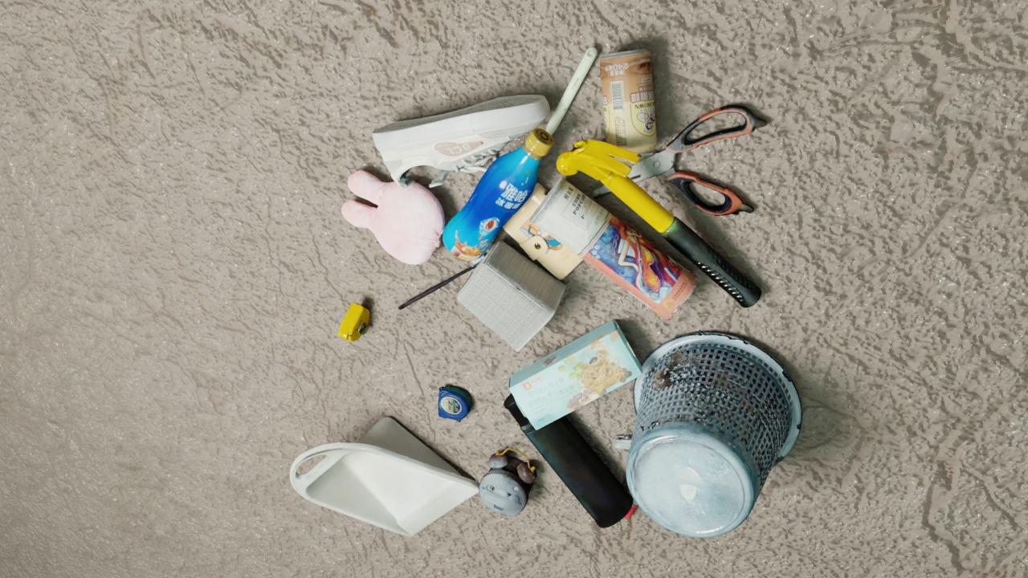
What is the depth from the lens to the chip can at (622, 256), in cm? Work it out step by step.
Edge pixels: (543, 199), (685, 300)
Real size parallel to the image plane ≈ 21.9 cm
Size in pixels = √((685 − 543)² + (300 − 199)²) = 174 px
Focal length ≈ 740 px
Distance from the camera = focal length × real size / size in pixels = 740 × 21.9 / 174 = 93.1 cm
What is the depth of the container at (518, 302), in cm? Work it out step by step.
Edge pixels: (476, 266), (547, 323)
Real size parallel to the image plane ≈ 12.4 cm
Size in pixels = √((547 − 476)² + (323 − 266)²) = 91 px
Distance from the camera = focal length × real size / size in pixels = 740 × 12.4 / 91 = 100.8 cm
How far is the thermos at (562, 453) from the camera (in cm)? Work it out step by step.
Edge pixels: (511, 395), (615, 523)
Real size parallel to the image plane ≈ 24.7 cm
Size in pixels = √((615 − 511)² + (523 − 395)²) = 165 px
Distance from the camera = focal length × real size / size in pixels = 740 × 24.7 / 165 = 110.8 cm
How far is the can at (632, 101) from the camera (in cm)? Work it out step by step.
Edge pixels: (632, 50), (640, 154)
Real size parallel to the image plane ≈ 12.1 cm
Size in pixels = √((640 − 632)² + (154 − 50)²) = 104 px
Distance from the camera = focal length × real size / size in pixels = 740 × 12.1 / 104 = 86.1 cm
